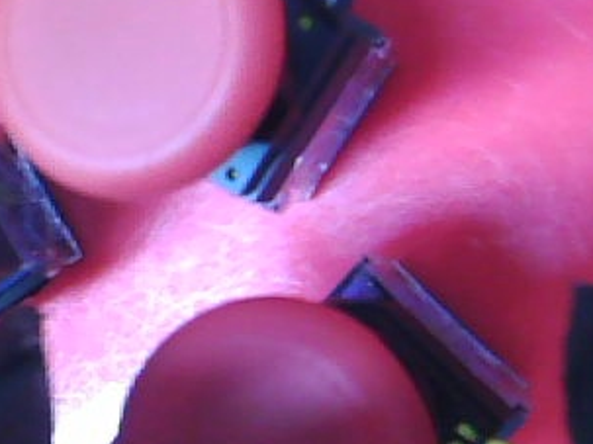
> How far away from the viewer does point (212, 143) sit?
The camera is 11.3 centimeters from point (212, 143).
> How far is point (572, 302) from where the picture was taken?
17.4 centimeters from the camera.
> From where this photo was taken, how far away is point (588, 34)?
Point (588, 34) sits about 17.4 centimeters away.
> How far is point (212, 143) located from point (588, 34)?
Close to 9.1 centimeters.
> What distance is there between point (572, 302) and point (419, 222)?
Approximately 3.0 centimeters.
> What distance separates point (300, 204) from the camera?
Its depth is about 18.8 centimeters.
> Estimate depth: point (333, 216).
18.6 centimeters or so.
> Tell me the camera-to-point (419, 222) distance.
18.2 centimeters or so.
